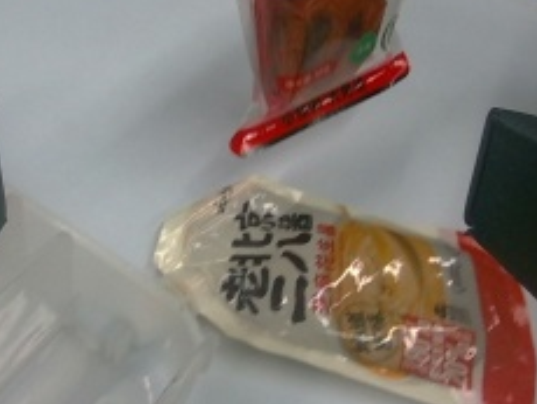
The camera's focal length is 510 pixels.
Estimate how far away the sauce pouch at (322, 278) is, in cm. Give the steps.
Actual span ≈ 16.2 cm
Endpoints: (165, 226), (532, 348)
Apparent span = √((532 − 165)² + (348 − 226)²) = 387 px
Depth = focal length × actual span ÷ apparent span = 510 × 16.2 ÷ 387 = 21.3 cm
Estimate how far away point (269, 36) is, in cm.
21.9
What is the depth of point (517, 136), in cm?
7.9
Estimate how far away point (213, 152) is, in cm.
28.6
